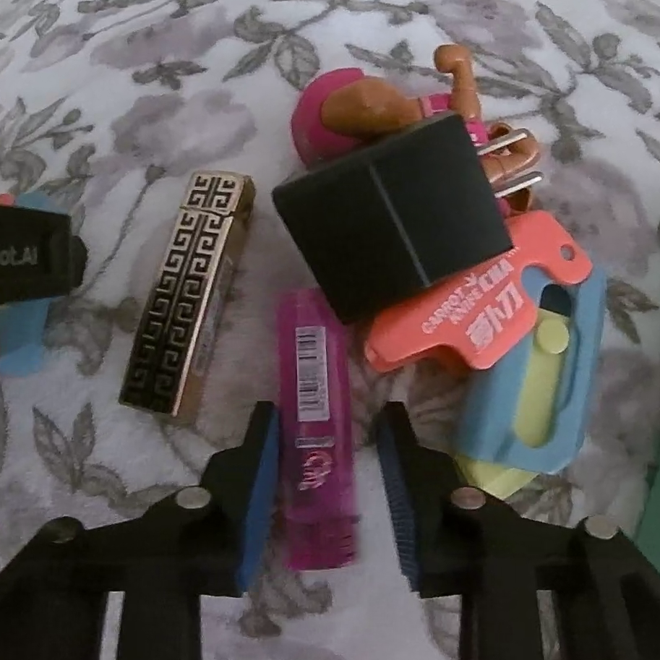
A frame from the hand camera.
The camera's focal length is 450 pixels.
Measure the width of the black cube plug at (403, 214) from the image. Use mm. Digits only.
48
Estimate the distance from the camera to the gold patterned bar at (210, 230). Use mm. Digits only.
131
Find the real distance, not the image one, between the black cube plug at (403, 214) and the blue holder at (487, 436). Use mm. Digits only.
60
I want to know how far the blue holder at (487, 436) is from the camera. Use mm. Digits only.
105
